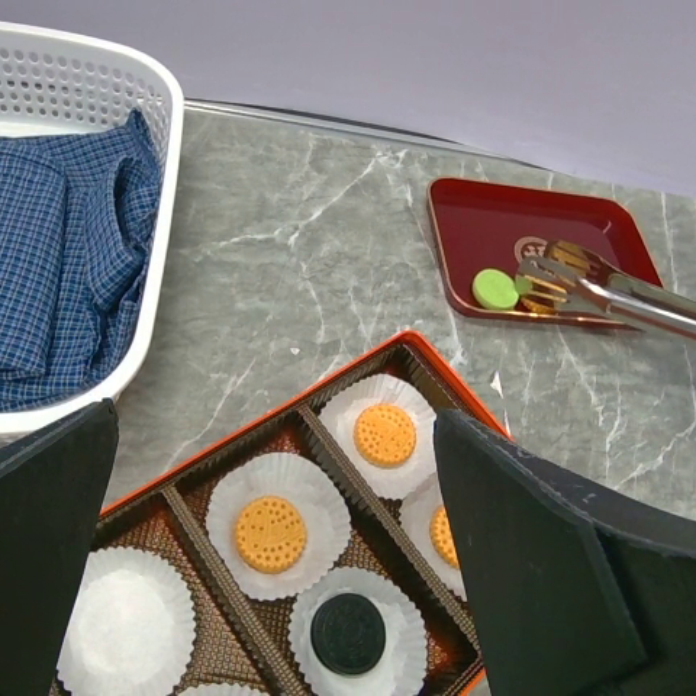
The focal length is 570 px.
Operator: To end up at the red tray at (490, 225), should the black cookie at (348, 630) be nudged left or right?
Robot: right
Operator: For reaching the blue checked cloth at (0, 257), does the orange cookie at (271, 535) go up or down in the picture?
Robot: up
Operator: To get to the orange cookie at (271, 535) in this view, which way must the blue checked cloth at (0, 257) slide, left or right?
Robot: right
Operator: Relative to the red tray at (490, 225), is the black cookie at (348, 630) closer to or farther from the camera?
Robot: closer
Operator: For grasp planning: is the width of the orange cookie at (271, 535) more than 10 centimetres? True or false?
Robot: False.
